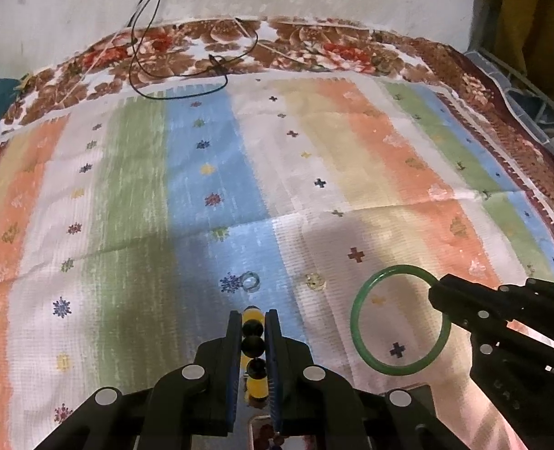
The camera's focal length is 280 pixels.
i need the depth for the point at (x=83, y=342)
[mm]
209 mm
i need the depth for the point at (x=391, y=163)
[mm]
423 mm
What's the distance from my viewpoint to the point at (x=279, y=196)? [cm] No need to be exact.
35 cm
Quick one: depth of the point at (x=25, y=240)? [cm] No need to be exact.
27 cm
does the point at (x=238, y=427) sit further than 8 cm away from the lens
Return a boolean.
true
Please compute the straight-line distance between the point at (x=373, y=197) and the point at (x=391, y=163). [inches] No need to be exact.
4 in
